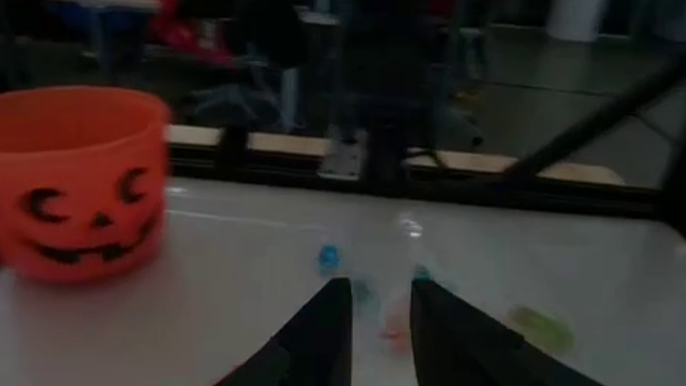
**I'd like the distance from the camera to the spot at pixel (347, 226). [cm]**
54.4 cm

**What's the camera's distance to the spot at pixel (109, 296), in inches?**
16.2 in

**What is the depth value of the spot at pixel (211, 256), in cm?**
47.4 cm

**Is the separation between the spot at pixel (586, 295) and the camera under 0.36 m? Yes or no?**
No

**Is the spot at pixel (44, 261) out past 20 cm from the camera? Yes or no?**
Yes

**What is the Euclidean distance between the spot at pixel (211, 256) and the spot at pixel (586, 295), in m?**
0.366 m

